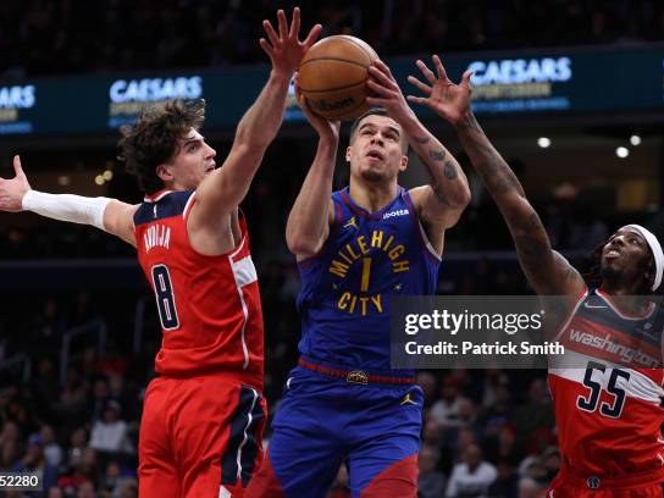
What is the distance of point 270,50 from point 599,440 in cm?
254

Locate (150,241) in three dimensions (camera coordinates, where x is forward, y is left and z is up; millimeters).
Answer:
(5811, 838, 37)

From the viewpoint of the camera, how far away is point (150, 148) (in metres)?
5.95

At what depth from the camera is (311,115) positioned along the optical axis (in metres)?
6.00

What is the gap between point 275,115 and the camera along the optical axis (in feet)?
17.4

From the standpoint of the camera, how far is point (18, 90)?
1859cm

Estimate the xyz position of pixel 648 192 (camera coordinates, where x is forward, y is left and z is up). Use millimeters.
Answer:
(22398, -5626, 1008)

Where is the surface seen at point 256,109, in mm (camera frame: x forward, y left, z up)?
(5291, 316, 588)

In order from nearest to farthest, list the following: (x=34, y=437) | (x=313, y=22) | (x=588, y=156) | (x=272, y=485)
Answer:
(x=272, y=485)
(x=34, y=437)
(x=313, y=22)
(x=588, y=156)

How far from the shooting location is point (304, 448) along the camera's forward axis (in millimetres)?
6011

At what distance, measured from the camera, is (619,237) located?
644 cm

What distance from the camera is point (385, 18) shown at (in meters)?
19.2

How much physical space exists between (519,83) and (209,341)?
10.8 meters

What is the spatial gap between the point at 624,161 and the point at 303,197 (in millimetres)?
17586

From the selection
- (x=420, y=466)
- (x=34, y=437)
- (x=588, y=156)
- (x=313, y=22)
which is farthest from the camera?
(x=588, y=156)

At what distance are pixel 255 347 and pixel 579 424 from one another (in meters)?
1.67

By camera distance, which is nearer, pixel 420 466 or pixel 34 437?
pixel 420 466

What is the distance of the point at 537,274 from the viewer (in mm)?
6081

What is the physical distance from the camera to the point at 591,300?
6.34 metres

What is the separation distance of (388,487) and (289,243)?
1259 mm

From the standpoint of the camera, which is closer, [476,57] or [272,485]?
[272,485]

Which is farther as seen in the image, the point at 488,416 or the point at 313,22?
the point at 313,22

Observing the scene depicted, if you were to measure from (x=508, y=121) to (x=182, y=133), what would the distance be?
1050cm
